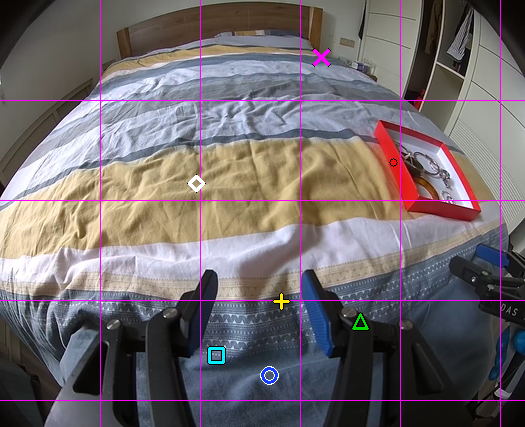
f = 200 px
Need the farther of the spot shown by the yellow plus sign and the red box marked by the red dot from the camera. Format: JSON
{"value": "red box marked by the red dot"}
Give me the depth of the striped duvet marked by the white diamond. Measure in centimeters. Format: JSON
{"value_cm": 25.0}
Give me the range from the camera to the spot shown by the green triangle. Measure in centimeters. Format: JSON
{"value_cm": 6.7}
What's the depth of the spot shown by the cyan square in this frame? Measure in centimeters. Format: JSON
{"value_cm": 14.5}
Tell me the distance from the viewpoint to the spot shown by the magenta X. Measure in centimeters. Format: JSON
{"value_cm": 94.7}
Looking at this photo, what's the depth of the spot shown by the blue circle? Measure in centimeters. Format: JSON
{"value_cm": 13.4}
